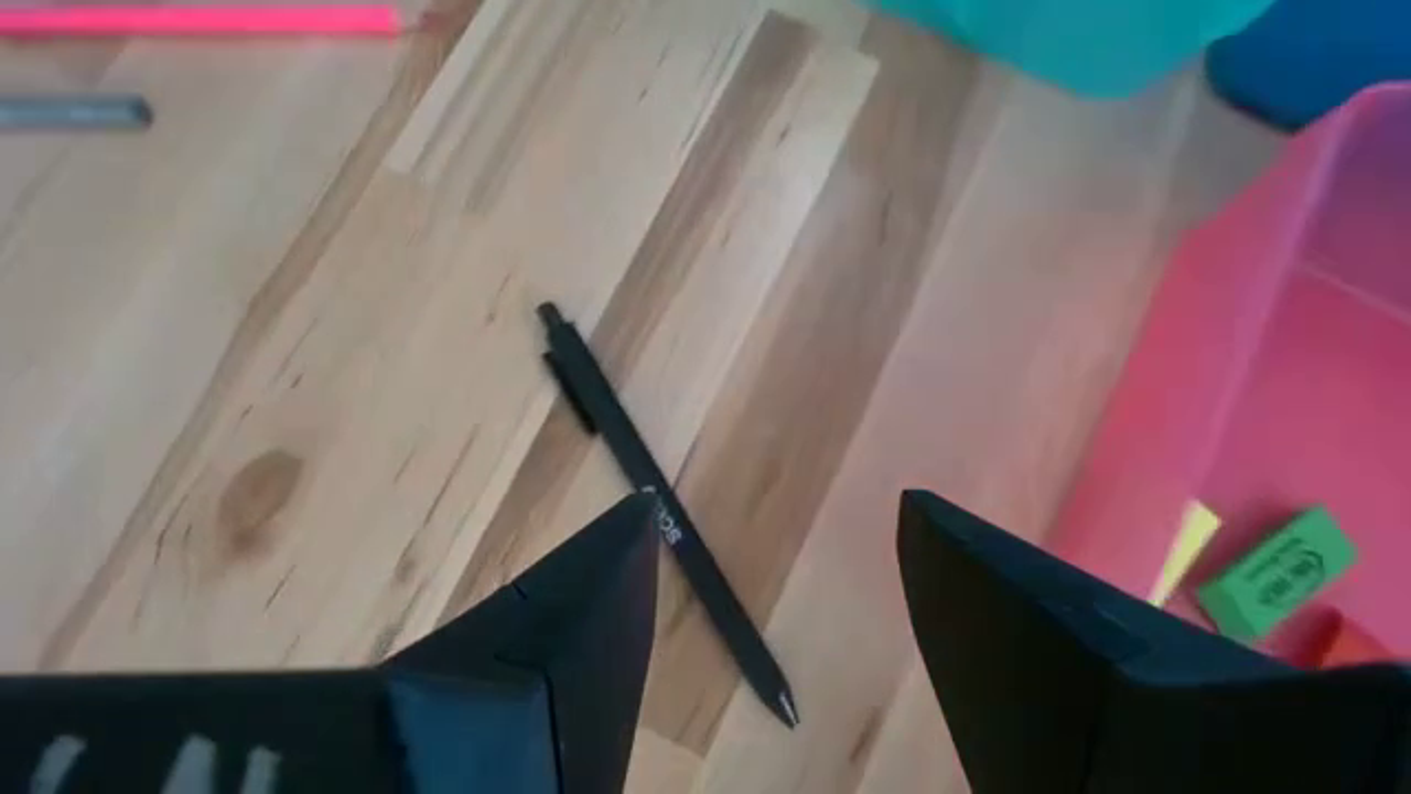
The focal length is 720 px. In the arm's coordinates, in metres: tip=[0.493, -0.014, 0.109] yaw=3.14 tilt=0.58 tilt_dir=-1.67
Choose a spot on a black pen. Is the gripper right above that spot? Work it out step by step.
Black pen: pixel (713, 589)
Going straight down, the gripper lands at: (731, 538)
Error right in the image ≈ -0.006 m
Error up in the image ≈ -0.015 m
Image right, in the arm's axes = (cos(yaw), sin(yaw)) = (cos(3.14), sin(3.14)) = (-1.000, 0.002)
Image up, in the arm's axes = (-sin(yaw), cos(yaw)) = (-0.002, -1.000)
Move = error right × image right + error up × image up = -0.006 × (-1.000, 0.002) + (-0.015) × (-0.002, -1.000) = (0.006, 0.015) m
New position = tip + move = (0.493, -0.014) + (0.006, 0.015) = (0.499, 0.001) m
Length of the move = √(0.006² + 0.015²) = 0.016 m
Lined up (within 0.02 m)? 0.016 < 0.02, so yes
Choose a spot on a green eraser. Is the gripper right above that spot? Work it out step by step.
Green eraser: pixel (1275, 576)
Going straight down, the gripper lands at: (731, 538)
Error right in the image ≈ 0.166 m
Error up in the image ≈ -0.012 m
Image right, in the arm's axes = (cos(yaw), sin(yaw)) = (cos(3.14), sin(3.14)) = (-1.000, 0.002)
Image up, in the arm's axes = (-sin(yaw), cos(yaw)) = (-0.002, -1.000)
Move = error right × image right + error up × image up = 0.166 × (-1.000, 0.002) + (-0.012) × (-0.002, -1.000) = (-0.166, 0.012) m
New position = tip + move = (0.493, -0.014) + (-0.166, 0.012) = (0.327, -0.002) m
Length of the move = √((-0.166)² + 0.012²) = 0.166 m
Lined up (within 0.02 m)? 0.166 ≥ 0.02, so no
